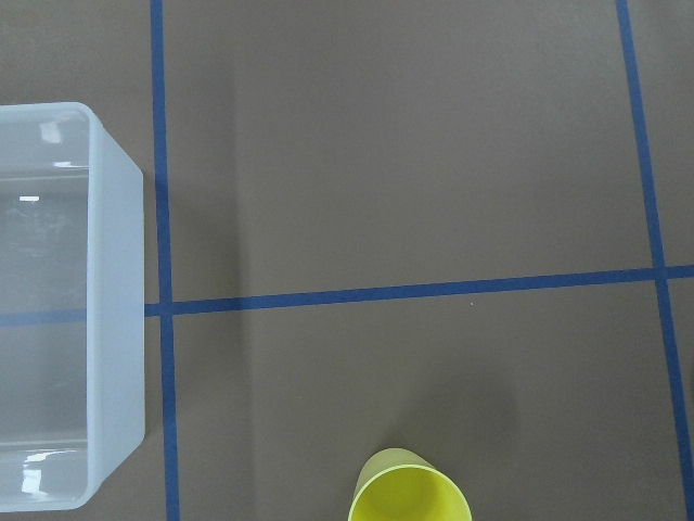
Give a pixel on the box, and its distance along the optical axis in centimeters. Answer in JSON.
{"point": [65, 305], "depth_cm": 39}

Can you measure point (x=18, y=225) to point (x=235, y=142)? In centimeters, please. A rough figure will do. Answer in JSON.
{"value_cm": 18}

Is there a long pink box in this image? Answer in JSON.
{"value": false}

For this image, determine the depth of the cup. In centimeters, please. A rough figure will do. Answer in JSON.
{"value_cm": 38}

